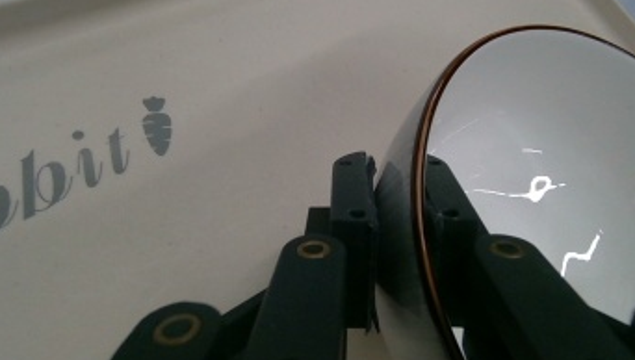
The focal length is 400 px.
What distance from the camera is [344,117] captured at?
0.150 meters

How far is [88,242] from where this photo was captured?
113 millimetres

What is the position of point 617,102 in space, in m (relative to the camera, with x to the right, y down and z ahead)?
(0.082, -0.021, 0.103)

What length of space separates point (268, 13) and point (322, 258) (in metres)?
0.118

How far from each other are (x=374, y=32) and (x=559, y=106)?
0.084 metres

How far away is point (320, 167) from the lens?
14.0 centimetres

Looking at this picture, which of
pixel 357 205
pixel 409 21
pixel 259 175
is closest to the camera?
pixel 357 205

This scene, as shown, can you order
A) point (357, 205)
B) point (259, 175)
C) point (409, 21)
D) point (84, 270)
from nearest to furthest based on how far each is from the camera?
point (357, 205) → point (84, 270) → point (259, 175) → point (409, 21)

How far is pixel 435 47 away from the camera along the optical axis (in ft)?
0.578

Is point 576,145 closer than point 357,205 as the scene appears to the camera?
No

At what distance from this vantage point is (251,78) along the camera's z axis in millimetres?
144

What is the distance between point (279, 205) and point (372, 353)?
5.3 cm

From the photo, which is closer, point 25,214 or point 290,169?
point 25,214

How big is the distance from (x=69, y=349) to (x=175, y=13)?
0.108 metres

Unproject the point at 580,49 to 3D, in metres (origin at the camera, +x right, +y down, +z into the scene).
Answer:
(0.065, -0.032, 0.093)

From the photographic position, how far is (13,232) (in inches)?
4.31

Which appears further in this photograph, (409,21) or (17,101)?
(409,21)

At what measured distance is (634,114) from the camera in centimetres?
10.2

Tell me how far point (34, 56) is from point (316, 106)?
8.8 centimetres

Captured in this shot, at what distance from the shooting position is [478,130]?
125mm

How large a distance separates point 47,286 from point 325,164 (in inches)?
3.36

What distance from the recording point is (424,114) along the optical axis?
0.078 m

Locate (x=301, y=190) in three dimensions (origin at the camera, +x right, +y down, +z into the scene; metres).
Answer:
(-0.005, 0.003, 0.136)
